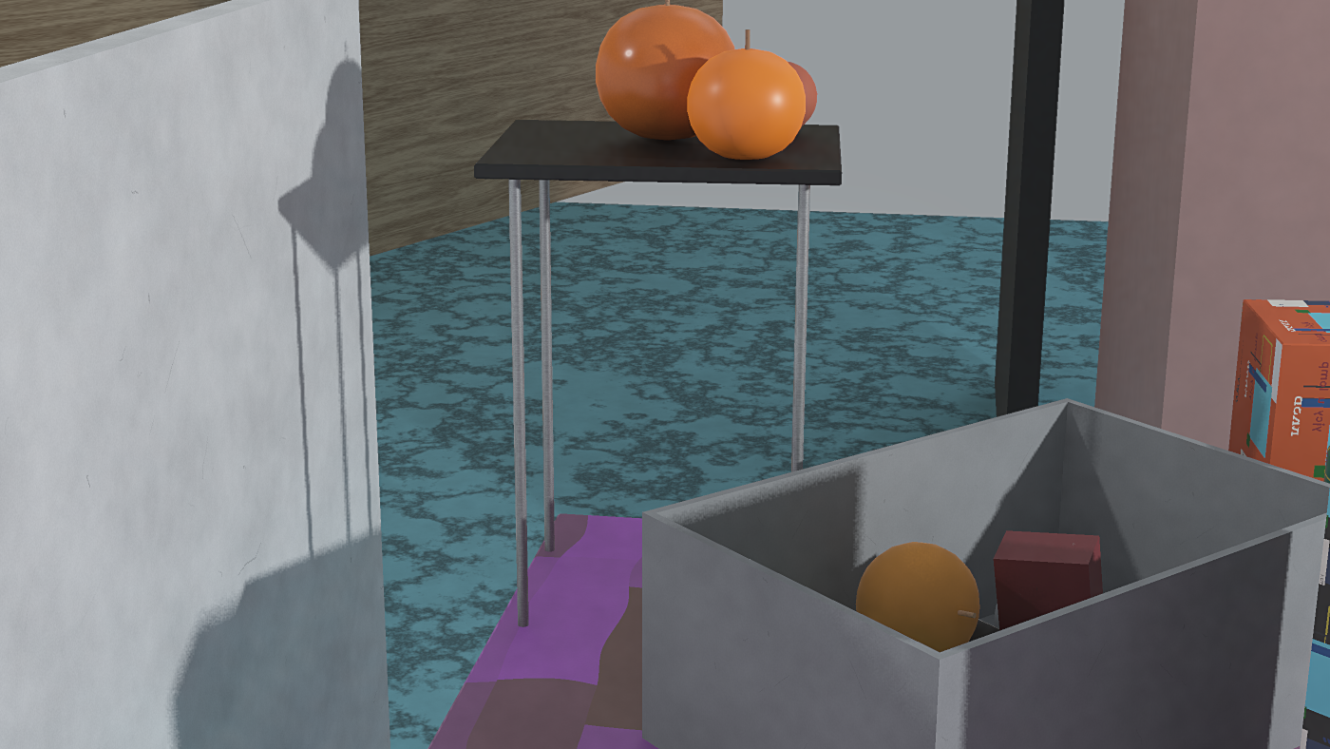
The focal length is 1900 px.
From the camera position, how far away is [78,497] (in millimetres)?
817

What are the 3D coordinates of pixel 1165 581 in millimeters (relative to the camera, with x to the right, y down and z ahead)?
(220, 91, 837)

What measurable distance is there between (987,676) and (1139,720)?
113 mm

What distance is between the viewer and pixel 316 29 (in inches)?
43.11

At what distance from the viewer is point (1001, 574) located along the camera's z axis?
0.947 m

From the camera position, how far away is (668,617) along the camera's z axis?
2.977ft

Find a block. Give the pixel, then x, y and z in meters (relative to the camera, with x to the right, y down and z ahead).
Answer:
(1044, 573), at (0.187, 0.098, 0.938)

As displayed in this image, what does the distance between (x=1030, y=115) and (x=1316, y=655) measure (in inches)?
93.55

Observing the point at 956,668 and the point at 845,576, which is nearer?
the point at 956,668

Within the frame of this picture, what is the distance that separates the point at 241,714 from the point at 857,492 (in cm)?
35.2

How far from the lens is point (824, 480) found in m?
0.973

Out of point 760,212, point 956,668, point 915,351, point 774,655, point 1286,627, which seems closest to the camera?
point 956,668

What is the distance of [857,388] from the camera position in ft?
12.756

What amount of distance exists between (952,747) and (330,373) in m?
0.515

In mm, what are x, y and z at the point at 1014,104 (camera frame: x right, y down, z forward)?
(652, -505, 3551)

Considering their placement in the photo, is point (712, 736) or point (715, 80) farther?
point (715, 80)

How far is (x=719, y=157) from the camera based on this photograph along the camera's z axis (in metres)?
1.002

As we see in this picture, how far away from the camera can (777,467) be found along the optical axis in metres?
3.435
